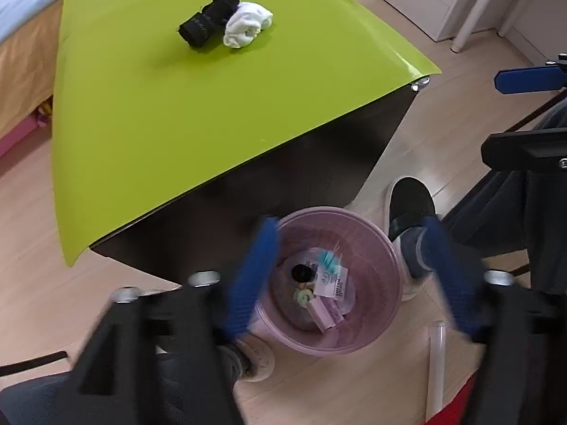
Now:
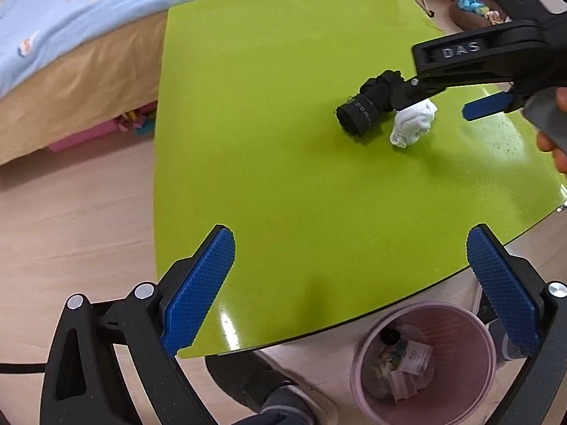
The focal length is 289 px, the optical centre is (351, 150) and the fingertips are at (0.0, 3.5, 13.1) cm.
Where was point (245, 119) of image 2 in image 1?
[114, 57]
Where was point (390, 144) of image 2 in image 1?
[226, 48]
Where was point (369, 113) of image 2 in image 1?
[205, 25]
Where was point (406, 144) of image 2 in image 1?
[239, 44]
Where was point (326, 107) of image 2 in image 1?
[179, 33]
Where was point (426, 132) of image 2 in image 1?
[257, 32]
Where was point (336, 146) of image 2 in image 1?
[184, 59]
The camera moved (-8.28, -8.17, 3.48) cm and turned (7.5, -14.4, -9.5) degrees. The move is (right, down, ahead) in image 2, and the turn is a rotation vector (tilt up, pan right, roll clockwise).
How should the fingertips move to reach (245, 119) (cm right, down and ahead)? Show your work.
In image 1: (114, 57)
Lens distortion: too large to triangulate
Depth ≈ 29.1 cm
Right of the camera ≈ -11.2 cm
Down from the camera ≈ -3.3 cm
Offset = (right, down, depth) − fingertips = (-11.2, -3.3, 29.1) − (0.0, 3.5, 13.1) = (-11.2, -6.8, 16.0) cm
Between the fingers? no
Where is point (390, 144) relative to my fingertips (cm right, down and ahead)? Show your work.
In image 1: (226, 48)
Lens distortion: too large to triangulate
Depth ≈ 29.1 cm
Right of the camera = (x − centre x) × depth / focal length = (390 − 351) × 29.1 / 289 = 3.9 cm
Down from the camera = (y − centre y) × depth / focal length = (144 − 150) × 29.1 / 289 = -0.6 cm
Offset = (right, down, depth) − fingertips = (3.9, -0.6, 29.1) − (0.0, 3.5, 13.1) = (3.9, -4.1, 16.0) cm
Between the fingers? no
